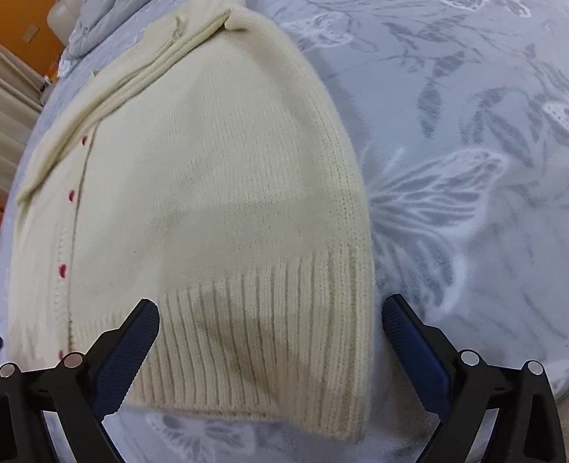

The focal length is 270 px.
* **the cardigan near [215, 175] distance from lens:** 14 centimeters
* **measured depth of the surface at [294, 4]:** 21 centimeters
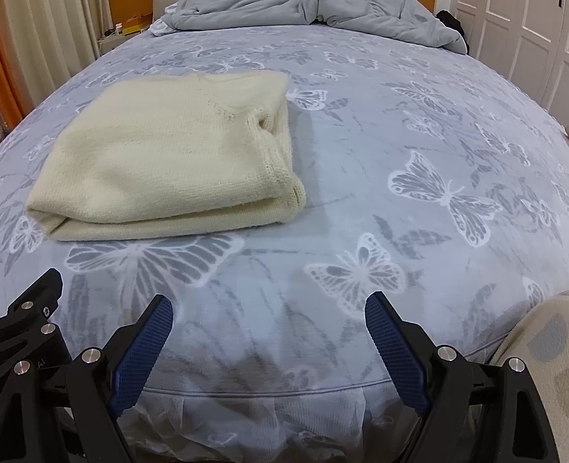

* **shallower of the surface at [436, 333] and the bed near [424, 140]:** the surface at [436, 333]
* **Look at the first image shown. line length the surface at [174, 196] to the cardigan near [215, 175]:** 3 centimeters
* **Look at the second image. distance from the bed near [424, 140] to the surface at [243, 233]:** 27 centimeters
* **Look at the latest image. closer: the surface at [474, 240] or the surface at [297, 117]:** the surface at [474, 240]
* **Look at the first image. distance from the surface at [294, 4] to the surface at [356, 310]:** 28 centimeters
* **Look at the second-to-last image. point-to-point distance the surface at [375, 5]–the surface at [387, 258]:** 21 centimeters
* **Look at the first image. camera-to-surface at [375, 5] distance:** 16 centimeters
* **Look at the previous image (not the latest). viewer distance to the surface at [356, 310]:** 9 centimeters
